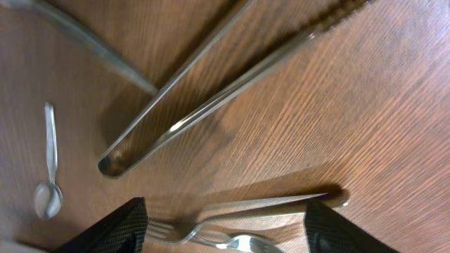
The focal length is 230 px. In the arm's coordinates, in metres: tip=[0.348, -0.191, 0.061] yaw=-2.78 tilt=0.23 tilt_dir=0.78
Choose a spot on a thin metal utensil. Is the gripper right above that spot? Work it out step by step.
Thin metal utensil: pixel (113, 169)
Where the gripper would land: (244, 127)
Error right in the picture ≈ -0.116 m
Error up in the picture ≈ -0.058 m
Picture right, in the arm's axes = (cos(yaw), sin(yaw)) = (cos(-2.78), sin(-2.78)) = (-0.935, -0.354)
Picture up, in the arm's axes = (-sin(yaw), cos(yaw)) = (0.354, -0.935)
Move = error right × picture right + error up × picture up = -0.116 × (-0.935, -0.354) + (-0.058) × (0.354, -0.935) = (0.088, 0.095) m
Goal = tip + move = (0.348, -0.191) + (0.088, 0.095) = (0.436, -0.096) m
Distance to move = √(0.088² + 0.095²) = 0.129 m
Lined up (within 0.02 m)? 0.129 ≥ 0.02, so no
